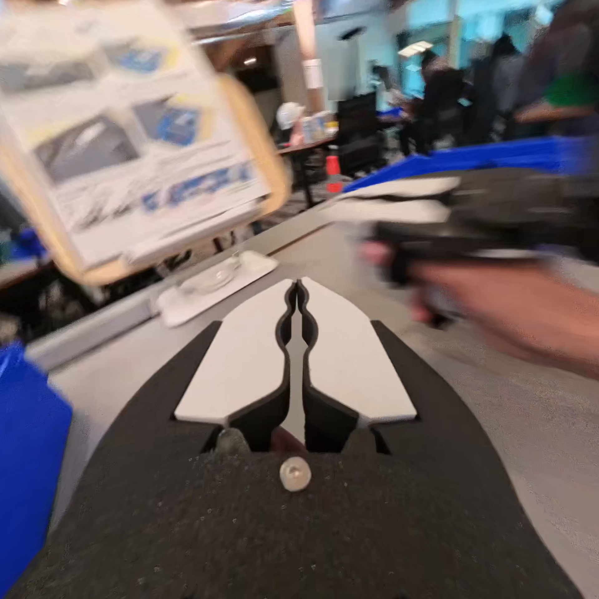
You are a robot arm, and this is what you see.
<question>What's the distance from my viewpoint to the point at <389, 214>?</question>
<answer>6.7 inches</answer>
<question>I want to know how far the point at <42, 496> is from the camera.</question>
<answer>8.6 inches</answer>
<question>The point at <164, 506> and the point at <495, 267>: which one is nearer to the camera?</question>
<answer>the point at <164, 506></answer>
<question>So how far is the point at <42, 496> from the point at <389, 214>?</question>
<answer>14.6 inches</answer>
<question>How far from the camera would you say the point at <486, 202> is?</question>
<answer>5.8 inches</answer>
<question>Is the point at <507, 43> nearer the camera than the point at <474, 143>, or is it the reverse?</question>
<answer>the point at <474, 143></answer>
